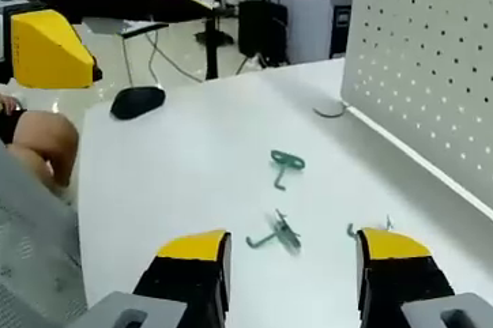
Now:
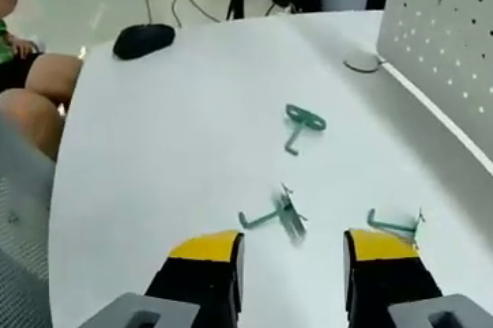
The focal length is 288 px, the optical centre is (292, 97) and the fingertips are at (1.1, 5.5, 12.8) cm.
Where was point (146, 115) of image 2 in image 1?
[153, 168]
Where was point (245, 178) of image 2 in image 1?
[241, 210]
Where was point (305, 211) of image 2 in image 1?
[298, 230]
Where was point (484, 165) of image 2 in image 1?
[450, 186]
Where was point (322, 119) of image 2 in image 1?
[301, 159]
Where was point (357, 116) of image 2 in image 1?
[331, 154]
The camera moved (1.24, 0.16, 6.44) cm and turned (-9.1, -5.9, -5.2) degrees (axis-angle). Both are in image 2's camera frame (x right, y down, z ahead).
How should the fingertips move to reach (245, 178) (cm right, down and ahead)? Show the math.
Same point in image 1: (241, 210)
Lens distortion: too large to triangulate
Estimated depth ≈ 23.2 cm
Right of the camera ≈ -3.9 cm
Down from the camera ≈ 6.8 cm
From the fingertips = (right, down, depth) - fingertips = (-3.9, 6.8, 23.2) - (1.1, 5.5, 12.8) = (-5.0, 1.3, 10.4) cm
Is that point where the fingertips would close? no
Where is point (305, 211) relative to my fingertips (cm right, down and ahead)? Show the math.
Same point in image 1: (298, 230)
Lens distortion: too large to triangulate
Estimated depth ≈ 21.0 cm
Right of the camera ≈ 1.0 cm
Down from the camera ≈ 8.8 cm
From the fingertips = (right, down, depth) - fingertips = (1.0, 8.8, 21.0) - (1.1, 5.5, 12.8) = (-0.1, 3.3, 8.2) cm
Is that point where the fingertips would close? no
